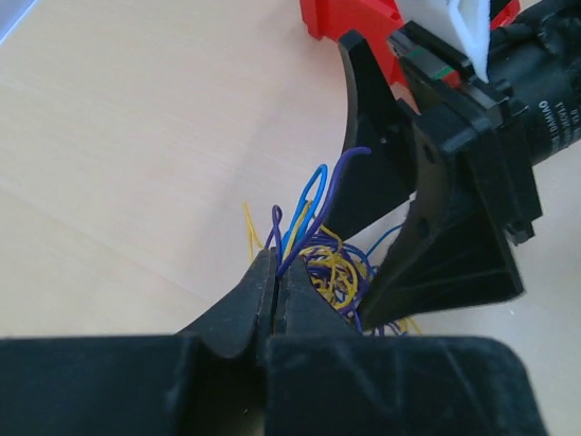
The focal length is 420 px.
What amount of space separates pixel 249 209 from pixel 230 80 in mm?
138

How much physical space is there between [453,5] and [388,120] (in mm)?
78

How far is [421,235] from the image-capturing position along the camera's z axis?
0.17m

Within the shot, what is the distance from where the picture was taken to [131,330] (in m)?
0.33

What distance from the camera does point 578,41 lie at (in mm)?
145

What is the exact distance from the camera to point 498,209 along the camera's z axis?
154 mm

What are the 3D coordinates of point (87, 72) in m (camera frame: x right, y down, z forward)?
(-0.211, -0.151, 0.430)

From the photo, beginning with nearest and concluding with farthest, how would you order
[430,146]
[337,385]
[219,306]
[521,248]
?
[337,385], [219,306], [430,146], [521,248]

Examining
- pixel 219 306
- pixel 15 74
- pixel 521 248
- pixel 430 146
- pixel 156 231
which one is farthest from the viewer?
pixel 15 74

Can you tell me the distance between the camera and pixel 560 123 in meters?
0.15

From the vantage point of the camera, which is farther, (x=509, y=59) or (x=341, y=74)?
(x=341, y=74)

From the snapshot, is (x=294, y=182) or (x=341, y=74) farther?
(x=341, y=74)

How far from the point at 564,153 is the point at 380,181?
0.712ft

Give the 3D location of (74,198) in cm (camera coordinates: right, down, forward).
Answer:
(-19.7, -1.8, 37.9)

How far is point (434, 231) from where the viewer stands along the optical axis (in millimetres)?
165

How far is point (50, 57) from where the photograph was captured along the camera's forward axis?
17.45 inches

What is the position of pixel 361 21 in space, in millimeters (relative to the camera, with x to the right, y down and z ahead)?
(60, -167, 348)

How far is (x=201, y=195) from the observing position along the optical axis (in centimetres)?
36.6

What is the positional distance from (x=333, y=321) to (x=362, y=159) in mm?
142

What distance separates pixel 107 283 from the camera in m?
0.35

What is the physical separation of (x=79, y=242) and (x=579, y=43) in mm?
371

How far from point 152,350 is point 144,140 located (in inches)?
15.32
